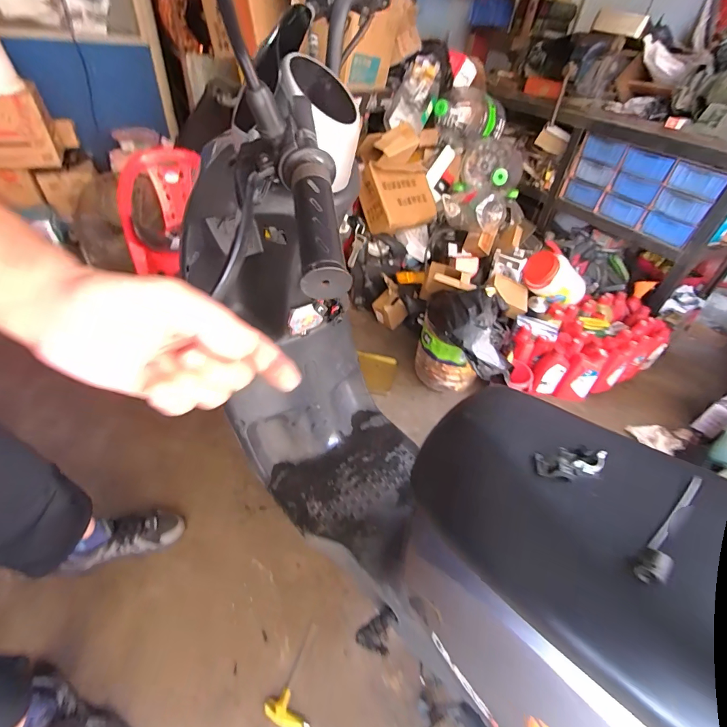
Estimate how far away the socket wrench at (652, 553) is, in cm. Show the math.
Edge pixels: (702, 480), (635, 577)
Actual size across the view ≈ 10.8 cm
Size in pixels = √((702 − 635)² + (577 − 480)²) = 118 px
Focal length ≈ 380 px
Distance = focal length × actual size / size in pixels = 380 × 10.8 / 118 = 34.8 cm
